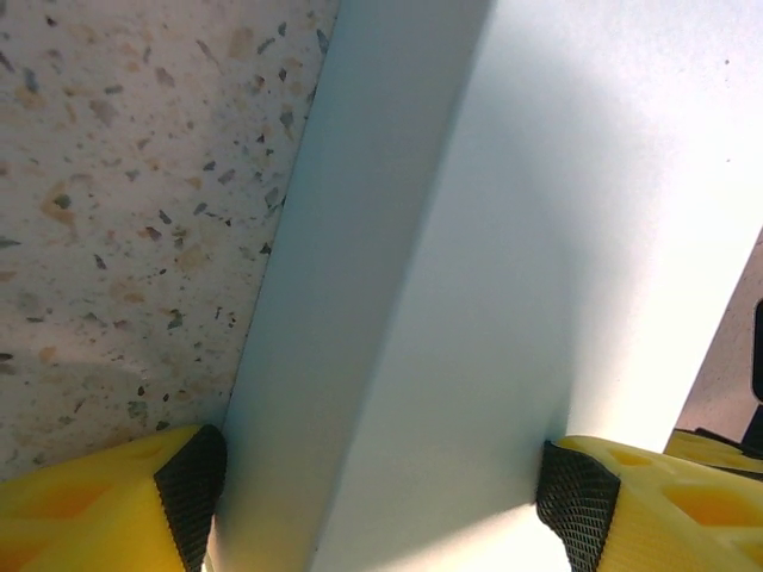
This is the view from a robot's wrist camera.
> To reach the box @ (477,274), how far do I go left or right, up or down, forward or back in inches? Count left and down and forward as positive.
[-0.5, -1.7, -0.2]
